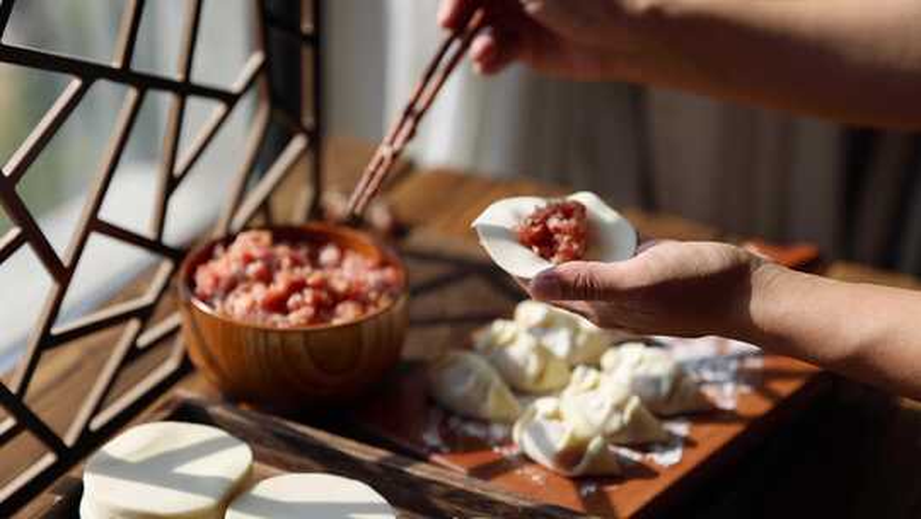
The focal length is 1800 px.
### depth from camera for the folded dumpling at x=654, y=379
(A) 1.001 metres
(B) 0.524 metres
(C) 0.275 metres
A

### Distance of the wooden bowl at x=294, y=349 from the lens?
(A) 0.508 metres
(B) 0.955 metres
B

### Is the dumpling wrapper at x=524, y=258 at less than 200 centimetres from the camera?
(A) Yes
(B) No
A

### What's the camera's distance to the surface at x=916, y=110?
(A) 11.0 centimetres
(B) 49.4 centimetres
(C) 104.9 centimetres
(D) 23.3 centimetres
C

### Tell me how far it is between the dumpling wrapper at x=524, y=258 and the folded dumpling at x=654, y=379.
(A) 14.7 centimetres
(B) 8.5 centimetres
A

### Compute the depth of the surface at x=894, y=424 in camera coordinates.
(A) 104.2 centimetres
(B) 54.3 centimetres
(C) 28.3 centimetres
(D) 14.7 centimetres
A

